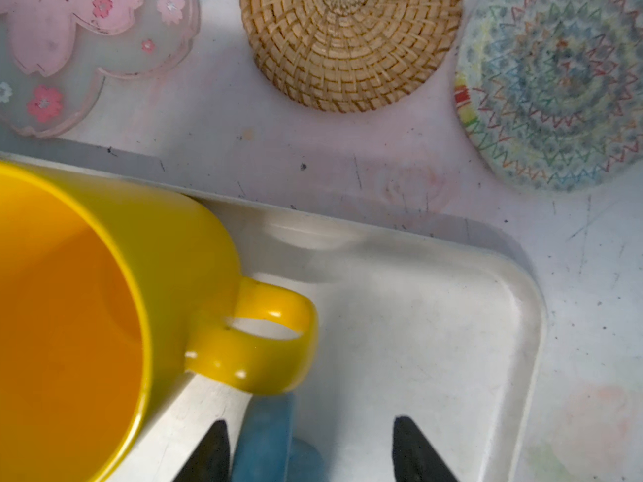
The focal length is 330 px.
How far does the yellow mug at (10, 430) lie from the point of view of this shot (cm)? 9.5 centimeters.
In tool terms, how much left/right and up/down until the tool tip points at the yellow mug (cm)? Left: 8.5 centimeters / up: 0.1 centimeters.
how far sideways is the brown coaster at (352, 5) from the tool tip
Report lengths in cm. Right: 2.1 centimeters.
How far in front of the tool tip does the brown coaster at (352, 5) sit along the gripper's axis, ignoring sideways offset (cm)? 13.4 centimeters.
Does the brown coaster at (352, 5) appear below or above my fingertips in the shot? Above.
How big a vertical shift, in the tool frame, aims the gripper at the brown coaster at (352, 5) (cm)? Up: 11.3 centimeters.
